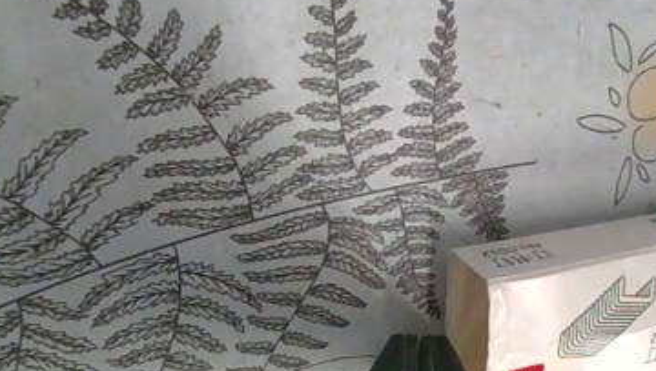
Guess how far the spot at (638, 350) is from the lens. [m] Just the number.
0.145

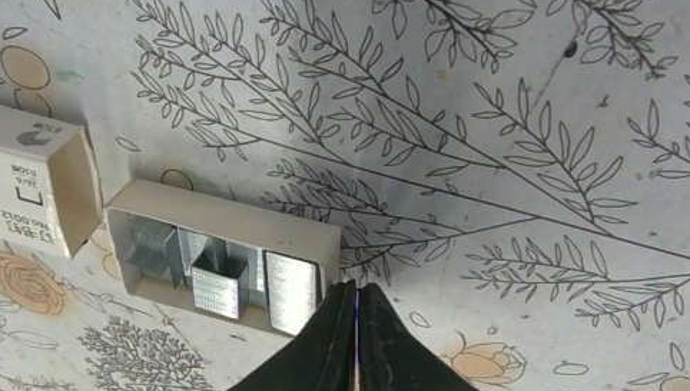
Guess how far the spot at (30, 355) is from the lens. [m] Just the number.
0.225

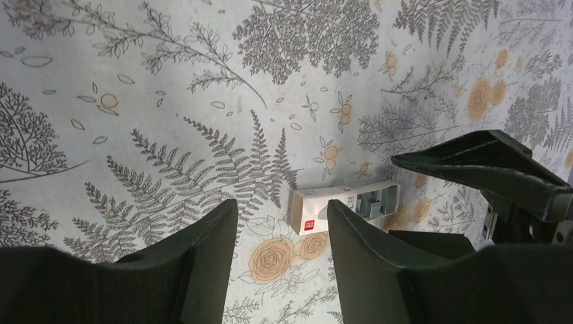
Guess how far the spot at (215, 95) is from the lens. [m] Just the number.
0.178

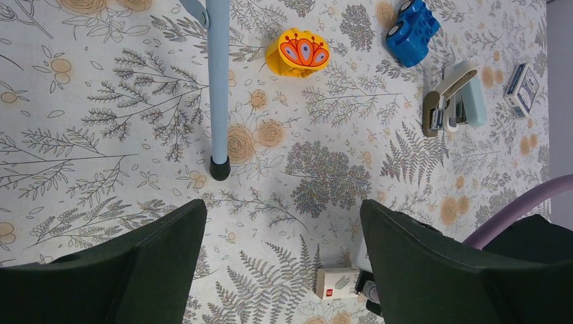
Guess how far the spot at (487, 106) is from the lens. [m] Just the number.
0.530

